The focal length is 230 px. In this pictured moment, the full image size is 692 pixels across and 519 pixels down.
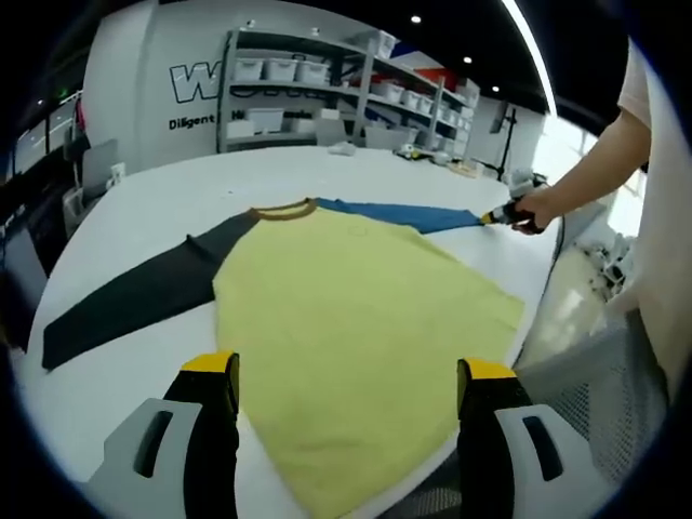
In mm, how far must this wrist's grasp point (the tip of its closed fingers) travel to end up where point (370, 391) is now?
79

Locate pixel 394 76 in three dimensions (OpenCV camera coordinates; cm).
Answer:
(65.4, -273.6, 259.2)

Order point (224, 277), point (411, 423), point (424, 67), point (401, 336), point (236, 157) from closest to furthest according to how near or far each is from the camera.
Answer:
point (411, 423), point (401, 336), point (224, 277), point (236, 157), point (424, 67)

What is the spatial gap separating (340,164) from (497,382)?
0.858 m

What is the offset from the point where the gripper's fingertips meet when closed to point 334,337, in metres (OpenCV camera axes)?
(-0.013, 0.025, 0.087)

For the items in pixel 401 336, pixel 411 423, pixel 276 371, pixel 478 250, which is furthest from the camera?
pixel 478 250

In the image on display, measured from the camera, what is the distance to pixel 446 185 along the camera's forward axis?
84.2cm

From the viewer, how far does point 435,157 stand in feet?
4.180

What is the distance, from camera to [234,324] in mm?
200

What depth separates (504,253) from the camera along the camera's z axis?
0.423 metres

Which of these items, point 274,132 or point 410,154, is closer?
point 410,154

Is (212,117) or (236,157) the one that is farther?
(212,117)

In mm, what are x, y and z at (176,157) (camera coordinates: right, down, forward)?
(-1875, -1097, 1769)

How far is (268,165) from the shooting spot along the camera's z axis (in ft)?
2.277

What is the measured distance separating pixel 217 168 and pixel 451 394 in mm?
846

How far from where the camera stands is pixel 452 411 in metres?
0.156

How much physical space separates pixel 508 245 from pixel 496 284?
21.7 cm

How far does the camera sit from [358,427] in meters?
0.142

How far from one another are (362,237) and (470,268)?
19.1 centimetres

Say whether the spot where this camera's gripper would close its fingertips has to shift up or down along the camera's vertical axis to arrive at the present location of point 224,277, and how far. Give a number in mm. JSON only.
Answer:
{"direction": "up", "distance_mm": 28}

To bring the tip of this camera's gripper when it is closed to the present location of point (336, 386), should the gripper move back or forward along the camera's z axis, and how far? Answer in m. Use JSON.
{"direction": "forward", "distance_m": 0.046}

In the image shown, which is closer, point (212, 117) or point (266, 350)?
point (266, 350)

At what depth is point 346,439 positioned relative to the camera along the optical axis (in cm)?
13.3

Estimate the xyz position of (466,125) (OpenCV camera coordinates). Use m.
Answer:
(2.397, -2.744, 3.718)

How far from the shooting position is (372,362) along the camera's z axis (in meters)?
0.194

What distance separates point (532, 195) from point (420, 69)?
4.379 metres

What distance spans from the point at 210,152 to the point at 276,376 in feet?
8.873
